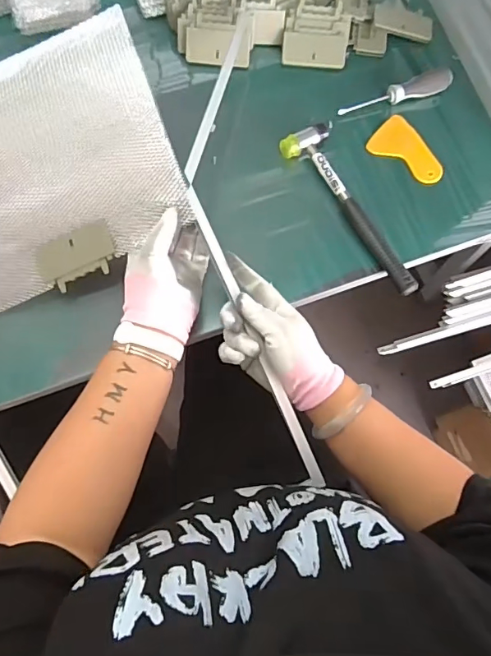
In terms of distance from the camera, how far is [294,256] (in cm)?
129.3

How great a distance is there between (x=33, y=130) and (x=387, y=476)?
1.824 feet

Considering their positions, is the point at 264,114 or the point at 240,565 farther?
the point at 264,114

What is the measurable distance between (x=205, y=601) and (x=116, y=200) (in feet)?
1.294

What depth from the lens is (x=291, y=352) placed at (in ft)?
1.491

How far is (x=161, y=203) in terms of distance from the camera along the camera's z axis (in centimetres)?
49.2

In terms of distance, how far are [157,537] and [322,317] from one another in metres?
0.874

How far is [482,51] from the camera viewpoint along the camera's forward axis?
0.614 meters

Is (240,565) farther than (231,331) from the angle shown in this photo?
No

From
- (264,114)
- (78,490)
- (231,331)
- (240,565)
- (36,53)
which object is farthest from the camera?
(264,114)

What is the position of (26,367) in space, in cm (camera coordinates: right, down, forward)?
(-24.2, 4.4, 51.9)

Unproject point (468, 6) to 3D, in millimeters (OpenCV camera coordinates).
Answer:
(293, -423, 619)

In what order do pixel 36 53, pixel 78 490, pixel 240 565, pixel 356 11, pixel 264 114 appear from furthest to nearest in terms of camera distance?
pixel 264 114 > pixel 356 11 > pixel 36 53 > pixel 78 490 > pixel 240 565

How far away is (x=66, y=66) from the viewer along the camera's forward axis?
563 millimetres

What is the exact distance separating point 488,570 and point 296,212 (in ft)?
3.446

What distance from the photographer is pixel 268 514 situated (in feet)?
1.173

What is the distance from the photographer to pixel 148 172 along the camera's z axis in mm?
502

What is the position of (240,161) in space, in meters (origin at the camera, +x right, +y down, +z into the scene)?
(-0.014, -0.442, 1.249)

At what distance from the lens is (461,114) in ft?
2.246

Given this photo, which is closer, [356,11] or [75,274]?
[75,274]

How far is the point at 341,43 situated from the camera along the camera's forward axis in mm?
640

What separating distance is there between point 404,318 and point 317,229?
1.092 feet

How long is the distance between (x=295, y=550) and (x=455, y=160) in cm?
65.2
